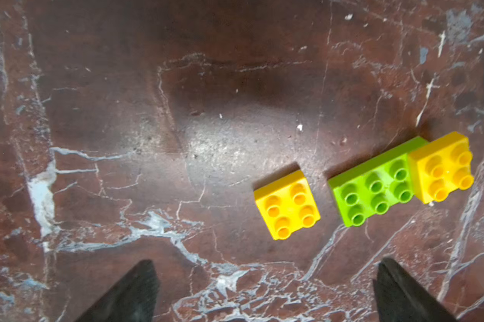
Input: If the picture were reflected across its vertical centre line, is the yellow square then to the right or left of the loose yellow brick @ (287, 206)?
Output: left
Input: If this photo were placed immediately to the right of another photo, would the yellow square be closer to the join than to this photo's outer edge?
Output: no
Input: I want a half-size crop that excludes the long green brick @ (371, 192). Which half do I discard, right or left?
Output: right
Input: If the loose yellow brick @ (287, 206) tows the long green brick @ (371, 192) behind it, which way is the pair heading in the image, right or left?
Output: left
